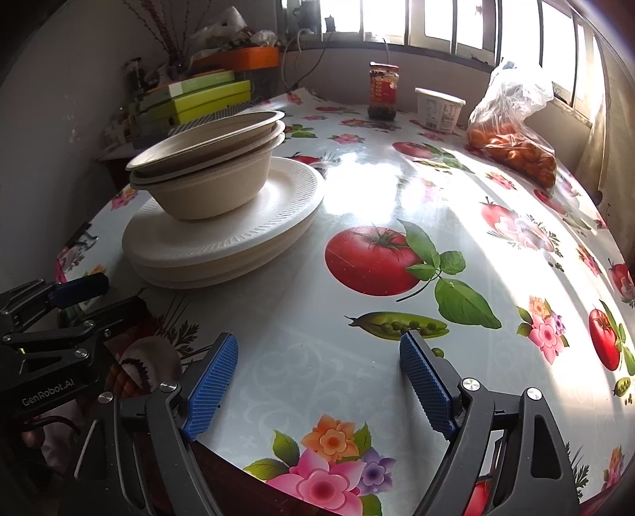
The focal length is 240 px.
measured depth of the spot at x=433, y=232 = 18 cm.
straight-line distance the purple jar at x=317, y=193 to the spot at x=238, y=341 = Can't see any purple jar.
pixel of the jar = x=383, y=91
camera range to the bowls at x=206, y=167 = 12 cm.
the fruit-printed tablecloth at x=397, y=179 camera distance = 24 cm.
